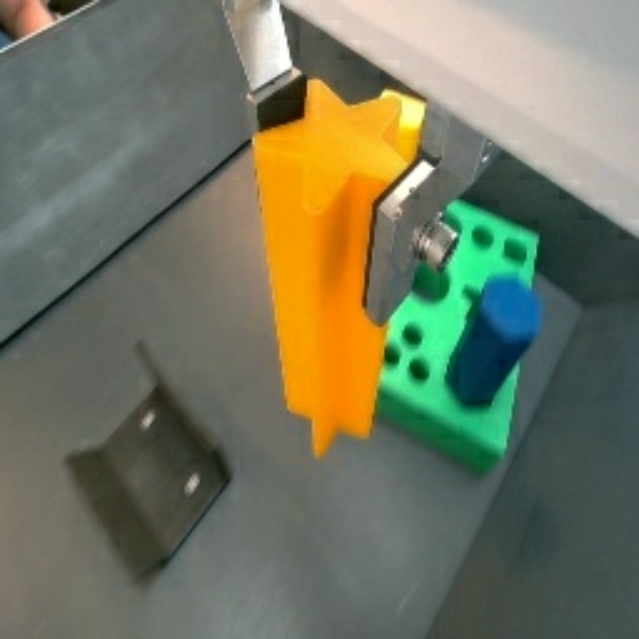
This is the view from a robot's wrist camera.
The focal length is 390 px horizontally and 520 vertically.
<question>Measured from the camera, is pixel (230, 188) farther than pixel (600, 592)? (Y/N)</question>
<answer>Y</answer>
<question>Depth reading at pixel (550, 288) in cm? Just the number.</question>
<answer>50.5</answer>
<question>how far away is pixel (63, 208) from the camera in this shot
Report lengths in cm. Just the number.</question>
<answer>49.2</answer>
